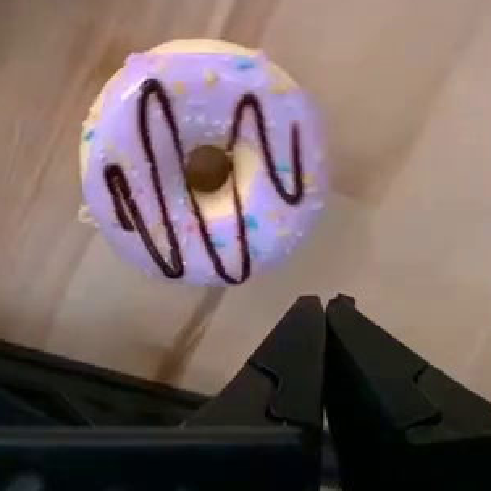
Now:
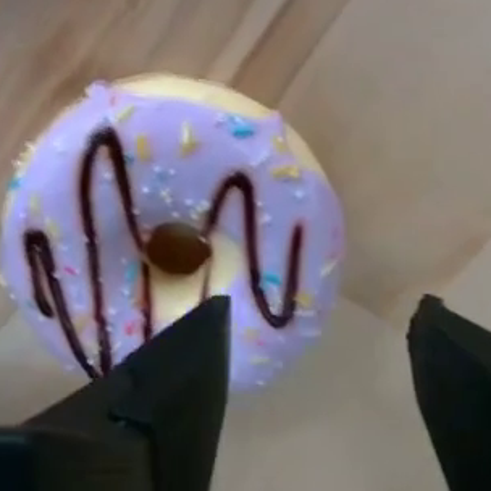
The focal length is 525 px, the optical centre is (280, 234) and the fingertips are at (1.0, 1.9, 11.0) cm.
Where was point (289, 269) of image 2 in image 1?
[294, 159]
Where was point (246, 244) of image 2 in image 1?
[261, 145]
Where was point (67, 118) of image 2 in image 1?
[118, 80]
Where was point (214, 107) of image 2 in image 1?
[220, 52]
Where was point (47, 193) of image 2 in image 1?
[117, 134]
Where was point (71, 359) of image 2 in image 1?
[149, 262]
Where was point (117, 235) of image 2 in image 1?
[170, 157]
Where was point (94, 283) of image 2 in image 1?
[159, 198]
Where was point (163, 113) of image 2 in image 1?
[189, 62]
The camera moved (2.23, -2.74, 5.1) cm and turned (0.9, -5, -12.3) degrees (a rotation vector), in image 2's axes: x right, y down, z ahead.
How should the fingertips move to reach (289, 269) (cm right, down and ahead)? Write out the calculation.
In image 1: (294, 159)
Lens distortion: small
Without the rotation = (294, 159) rotated by (-0.9, 5, 12.3) degrees = (355, 176)
Parallax in y = 176 - 269 = -93 px
Pixels from centre = 176 - 234 = -58 px
Depth = (focal length * move down - pixels from centre * move ahead) / parallax = (525 * (-2.74) - (-58) * 5.1) / (-93) = (-1438.5 - (-295.8)) / (-93) = -1142.7 / (-93) = 12.3 cm
Right of the camera = (x - centre x) * depth / focal length = (289 - 280) * 12.3 / 525 = 0.2 cm
Down from the camera = (y - centre y) * depth / focal length = (269 - 234) * 12.3 / 525 = 0.8 cm
From the fingertips = (right, down, depth) - fingertips = (0.2, 0.8, 12.3) - (1.0, 1.9, 11.0) = (-0.8, -1.1, 1.3) cm
Is that point where the fingertips would close? no
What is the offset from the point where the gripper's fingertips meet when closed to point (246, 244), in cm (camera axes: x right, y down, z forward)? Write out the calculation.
In image 1: (261, 145)
Lens distortion: small
Without the rotation = (261, 145) rotated by (-0.9, 5, 12.3) degrees = (325, 156)
Parallax in y = 156 - 244 = -88 px
Pixels from centre = 156 - 234 = -78 px
Depth = (focal length * move down - pixels from centre * move ahead) / parallax = (525 * (-2.74) - (-78) * 5.1) / (-88) = (-1438.5 - (-397.8)) / (-88) = -1040.7 / (-88) = 11.8 cm
Right of the camera = (x - centre x) * depth / focal length = (246 - 280) * 11.8 / 525 = -0.8 cm
Down from the camera = (y - centre y) * depth / focal length = (244 - 234) * 11.8 / 525 = 0.2 cm
From the fingertips = (right, down, depth) - fingertips = (-0.8, 0.2, 11.8) - (1.0, 1.9, 11.0) = (-1.8, -1.7, 0.8) cm
Is that point where the fingertips would close? maybe
